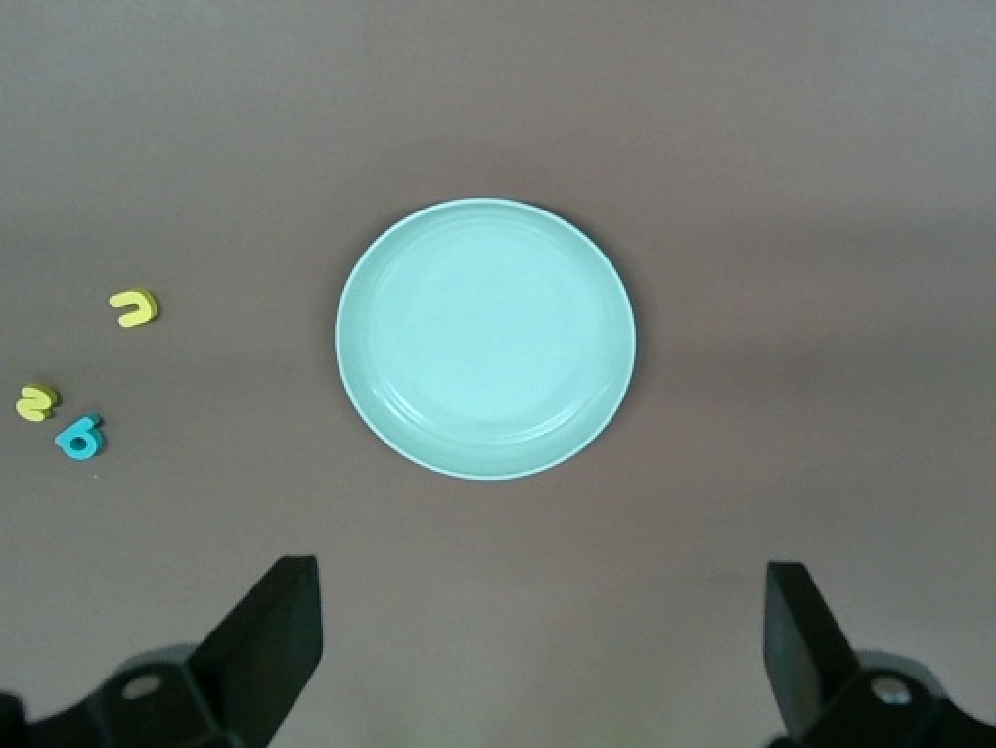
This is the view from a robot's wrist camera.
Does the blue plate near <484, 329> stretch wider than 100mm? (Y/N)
Y

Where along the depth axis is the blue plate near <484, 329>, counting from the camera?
Around 52.1cm.

